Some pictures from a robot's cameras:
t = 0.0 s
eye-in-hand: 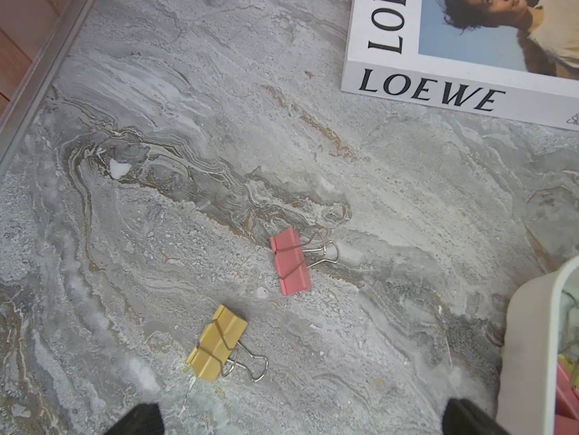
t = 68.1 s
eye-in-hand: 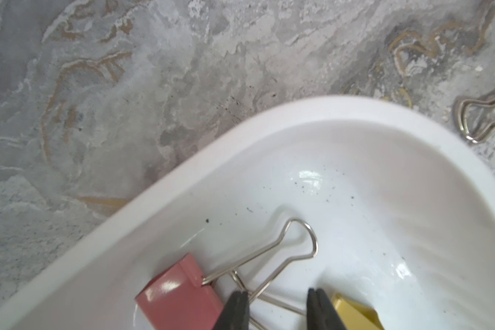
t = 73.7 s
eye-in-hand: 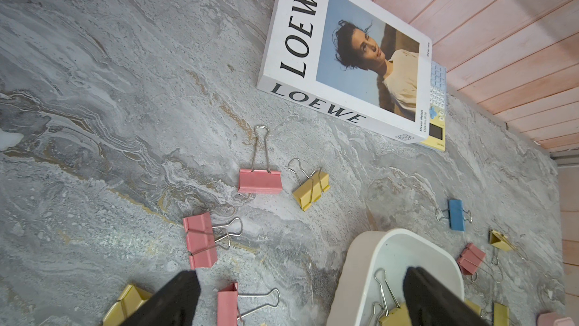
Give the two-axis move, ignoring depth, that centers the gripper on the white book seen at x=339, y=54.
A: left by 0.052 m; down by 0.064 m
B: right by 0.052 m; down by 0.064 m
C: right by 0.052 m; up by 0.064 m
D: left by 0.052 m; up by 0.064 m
C

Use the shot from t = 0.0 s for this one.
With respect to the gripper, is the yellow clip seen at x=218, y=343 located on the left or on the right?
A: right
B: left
B

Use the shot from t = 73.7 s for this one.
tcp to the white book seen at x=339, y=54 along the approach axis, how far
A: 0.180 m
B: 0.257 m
B

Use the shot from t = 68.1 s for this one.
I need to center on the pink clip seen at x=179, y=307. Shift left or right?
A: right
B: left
B

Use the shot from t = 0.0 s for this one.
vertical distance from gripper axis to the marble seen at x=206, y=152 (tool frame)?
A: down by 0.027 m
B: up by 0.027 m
B

